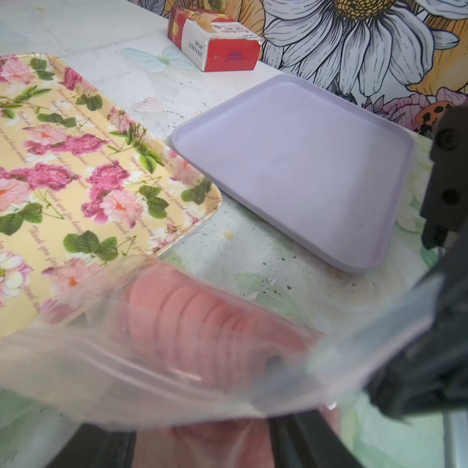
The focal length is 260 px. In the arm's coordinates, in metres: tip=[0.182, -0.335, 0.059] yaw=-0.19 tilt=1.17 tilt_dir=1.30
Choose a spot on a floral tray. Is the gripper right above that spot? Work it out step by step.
Floral tray: pixel (7, 182)
Going straight down, the gripper lands at: (187, 400)
Offset right in the image ≈ -0.143 m
Offset up in the image ≈ 0.130 m
Image right, in the arm's axes = (cos(yaw), sin(yaw)) = (cos(-0.19), sin(-0.19)) = (0.982, -0.189)
Image up, in the arm's axes = (-sin(yaw), cos(yaw)) = (0.189, 0.982)
Move = offset right × image right + offset up × image up = -0.143 × (0.982, -0.189) + 0.130 × (0.189, 0.982) = (-0.116, 0.155) m
New position = tip + move = (0.182, -0.335) + (-0.116, 0.155) = (0.066, -0.180) m
Length of the move = √((-0.116)² + 0.155²) = 0.194 m
Lined up (within 0.02 m)? 0.194 ≥ 0.02, so no
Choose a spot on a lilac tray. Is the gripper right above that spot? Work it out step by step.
Lilac tray: pixel (308, 160)
Going straight down, the gripper lands at: (187, 400)
Offset right in the image ≈ 0.132 m
Offset up in the image ≈ 0.228 m
Image right, in the arm's axes = (cos(yaw), sin(yaw)) = (cos(-0.19), sin(-0.19)) = (0.982, -0.189)
Image up, in the arm's axes = (-sin(yaw), cos(yaw)) = (0.189, 0.982)
Move = offset right × image right + offset up × image up = 0.132 × (0.982, -0.189) + 0.228 × (0.189, 0.982) = (0.173, 0.199) m
New position = tip + move = (0.182, -0.335) + (0.173, 0.199) = (0.355, -0.136) m
Length of the move = √(0.173² + 0.199²) = 0.264 m
Lined up (within 0.02 m)? 0.264 ≥ 0.02, so no
